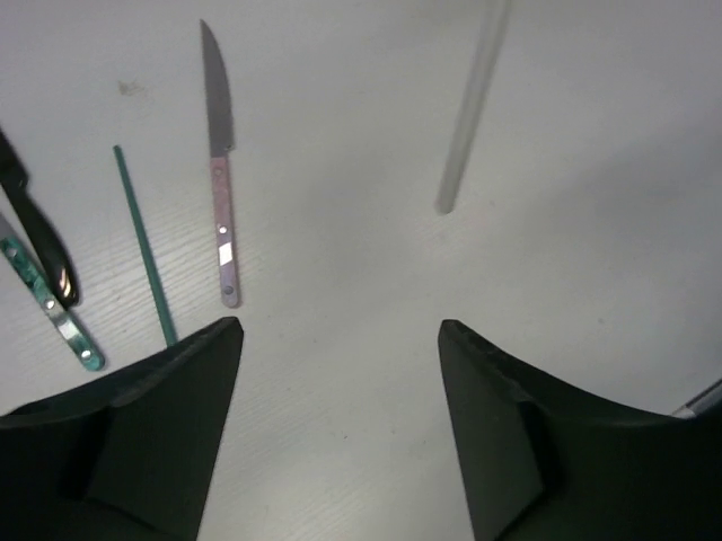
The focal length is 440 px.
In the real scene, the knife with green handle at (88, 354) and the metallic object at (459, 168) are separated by 31.3 cm, point to point.
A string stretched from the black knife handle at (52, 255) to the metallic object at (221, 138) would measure 14.9 cm.
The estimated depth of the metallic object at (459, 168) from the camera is 36.4 cm.
